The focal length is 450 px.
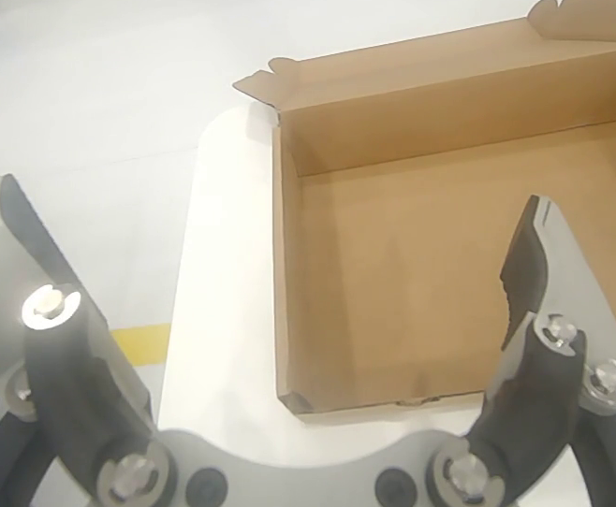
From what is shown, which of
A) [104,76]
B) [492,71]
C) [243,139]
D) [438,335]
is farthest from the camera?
[104,76]

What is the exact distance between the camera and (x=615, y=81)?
1.124ft

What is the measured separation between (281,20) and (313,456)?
6.189 ft

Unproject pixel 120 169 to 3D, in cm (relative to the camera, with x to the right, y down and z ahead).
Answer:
(-65.9, -29.1, 153.9)

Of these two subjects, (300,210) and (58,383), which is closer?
(58,383)

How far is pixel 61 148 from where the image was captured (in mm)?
1667

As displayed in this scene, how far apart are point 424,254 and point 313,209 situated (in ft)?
0.34

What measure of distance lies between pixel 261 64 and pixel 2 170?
1088 millimetres

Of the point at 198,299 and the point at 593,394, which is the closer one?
the point at 593,394

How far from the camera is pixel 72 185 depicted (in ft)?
5.08

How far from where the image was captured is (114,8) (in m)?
2.17

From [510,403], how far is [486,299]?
0.860 ft

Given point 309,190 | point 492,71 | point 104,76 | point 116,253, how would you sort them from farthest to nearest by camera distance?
point 104,76, point 116,253, point 309,190, point 492,71

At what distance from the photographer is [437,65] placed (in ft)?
1.31

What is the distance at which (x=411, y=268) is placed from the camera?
1.126 feet

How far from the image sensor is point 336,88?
397mm

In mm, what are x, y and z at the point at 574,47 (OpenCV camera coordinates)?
(234, -178, 361)

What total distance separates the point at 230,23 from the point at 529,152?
1.85 metres

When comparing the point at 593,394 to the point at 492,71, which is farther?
the point at 492,71

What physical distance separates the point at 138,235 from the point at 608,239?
4.257ft

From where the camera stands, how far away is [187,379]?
0.34 meters

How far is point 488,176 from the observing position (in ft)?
1.21

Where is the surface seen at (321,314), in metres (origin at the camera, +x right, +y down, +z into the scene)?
(0.010, 0.044, 0.340)
